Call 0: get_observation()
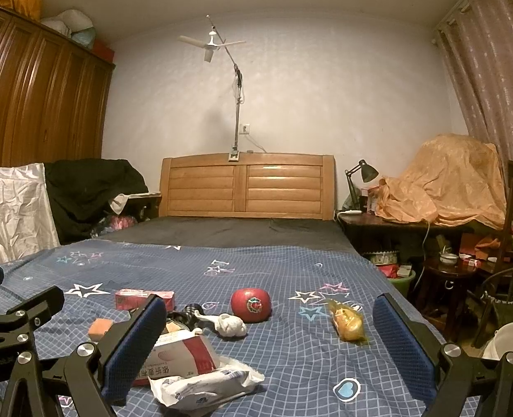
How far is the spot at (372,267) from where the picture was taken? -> 0.82 meters
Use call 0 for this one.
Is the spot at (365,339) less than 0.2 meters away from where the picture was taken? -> no
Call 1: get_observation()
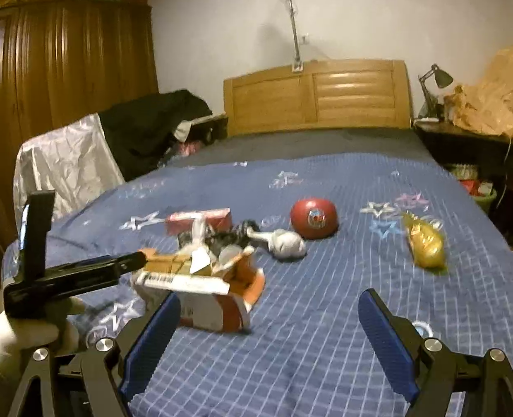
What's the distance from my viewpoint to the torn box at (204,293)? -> 0.24 meters
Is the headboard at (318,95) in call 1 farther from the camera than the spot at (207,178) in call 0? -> no
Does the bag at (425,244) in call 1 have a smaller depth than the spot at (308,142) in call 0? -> yes
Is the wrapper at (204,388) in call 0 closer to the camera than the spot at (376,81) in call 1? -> yes
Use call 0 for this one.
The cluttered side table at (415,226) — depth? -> 1.37 meters
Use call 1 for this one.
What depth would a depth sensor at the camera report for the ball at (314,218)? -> 0.43 meters
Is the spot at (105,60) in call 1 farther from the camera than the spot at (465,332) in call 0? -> yes
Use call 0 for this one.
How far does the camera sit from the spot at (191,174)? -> 2.40 meters
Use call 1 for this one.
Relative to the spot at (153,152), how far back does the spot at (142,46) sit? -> 0.43 meters
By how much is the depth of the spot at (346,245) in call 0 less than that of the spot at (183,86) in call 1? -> 1.34 meters
